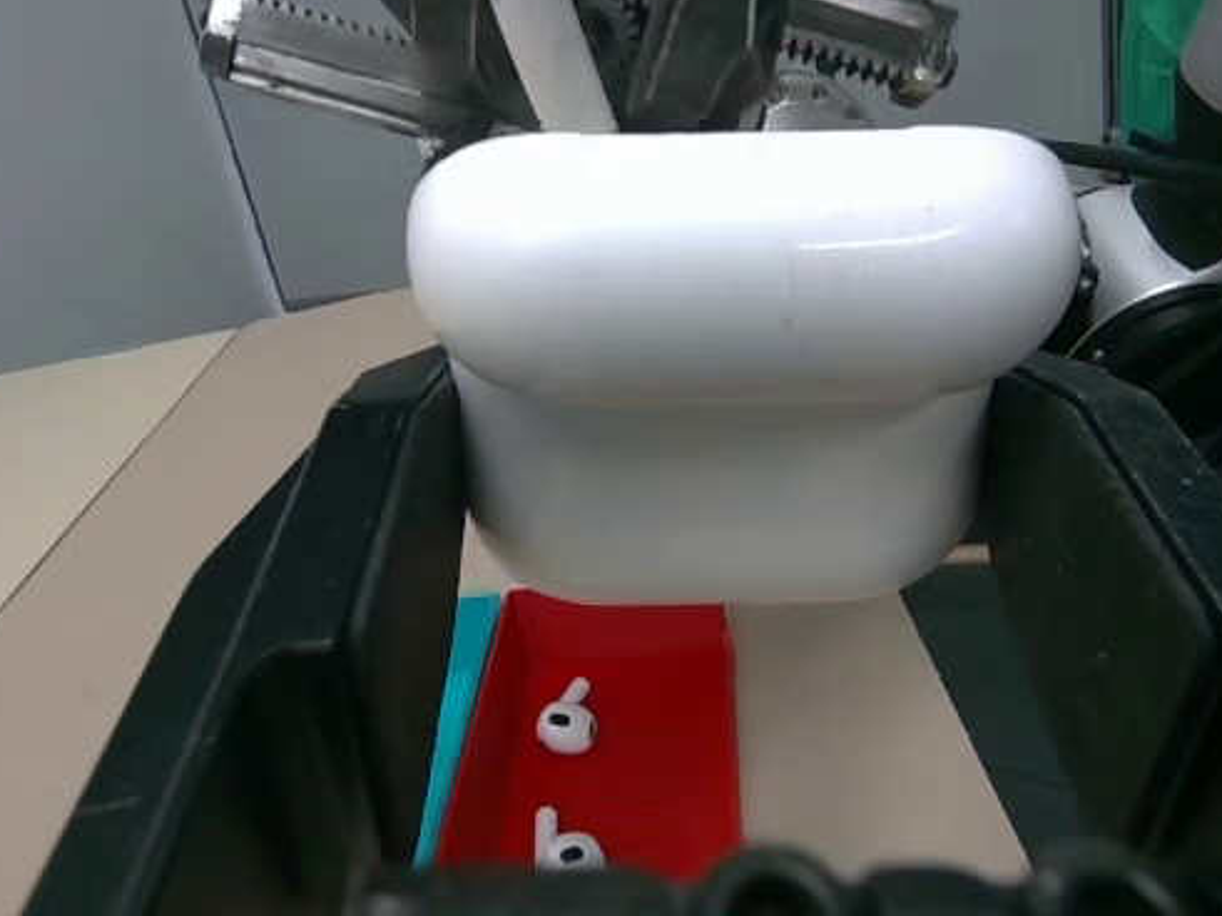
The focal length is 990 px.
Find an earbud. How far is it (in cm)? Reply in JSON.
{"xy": [566, 728], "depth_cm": 29.3}
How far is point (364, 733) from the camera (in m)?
0.064
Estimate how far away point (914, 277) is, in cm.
6.9
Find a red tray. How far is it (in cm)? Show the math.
Location: (655, 790)
Edges: (471, 726), (734, 744)
Span in the image = √((734 − 471)² + (744 − 726)²) = 264 px
Physical span ≈ 7.7 cm
Distance from the camera = focal length × physical span / span in the image = 990 × 7.7 / 264 = 28.9 cm
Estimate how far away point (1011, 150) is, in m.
0.074
